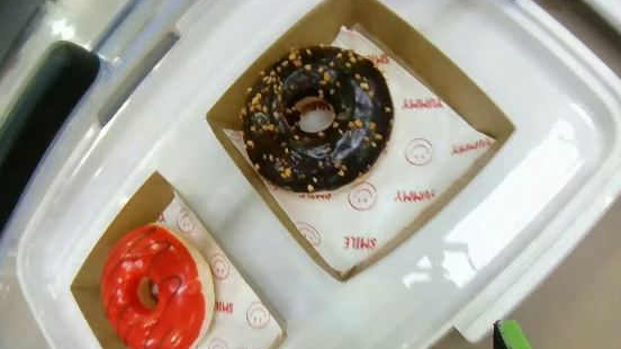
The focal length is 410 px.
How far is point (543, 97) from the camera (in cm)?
22.8
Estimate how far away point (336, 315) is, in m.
0.252
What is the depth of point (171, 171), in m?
0.283
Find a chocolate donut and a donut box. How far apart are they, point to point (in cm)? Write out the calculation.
Chocolate donut: pixel (303, 161), depth ≈ 22.9 cm
Donut box: pixel (327, 223), depth ≈ 25.5 cm
Gap across the image ≈ 3.8 cm
Depth gap = 25.5 - 22.9 = 2.6 cm
Distance = √(gap across the image² + depth gap²) = √(3.8² + 2.6²) = 4.6 cm
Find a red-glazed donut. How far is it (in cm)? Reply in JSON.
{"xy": [151, 259], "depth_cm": 24.7}
